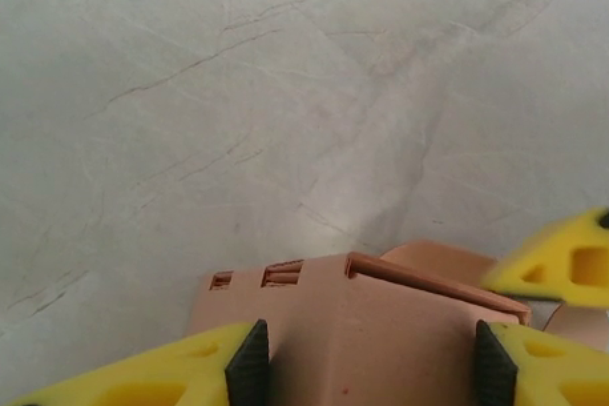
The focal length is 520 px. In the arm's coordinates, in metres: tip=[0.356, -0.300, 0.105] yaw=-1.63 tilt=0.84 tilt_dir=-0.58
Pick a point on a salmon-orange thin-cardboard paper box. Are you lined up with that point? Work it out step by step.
Salmon-orange thin-cardboard paper box: pixel (347, 292)
Spot straight below the gripper: (370, 351)
Offset right in the image ≈ -0.009 m
Offset up in the image ≈ 0.011 m
Image right, in the arm's axes = (cos(yaw), sin(yaw)) = (cos(-1.63), sin(-1.63)) = (-0.059, -0.998)
Image up, in the arm's axes = (-sin(yaw), cos(yaw)) = (0.998, -0.059)
Move = offset right · image right + offset up · image up = -0.009 · (-0.059, -0.998) + 0.011 · (0.998, -0.059) = (0.012, 0.008) m
Target = tip + move = (0.356, -0.300) + (0.012, 0.008) = (0.368, -0.292) m
Length of the move = √(0.012² + 0.008²) = 0.014 m
Lined up (within 0.02 m)? 0.014 < 0.02, so yes
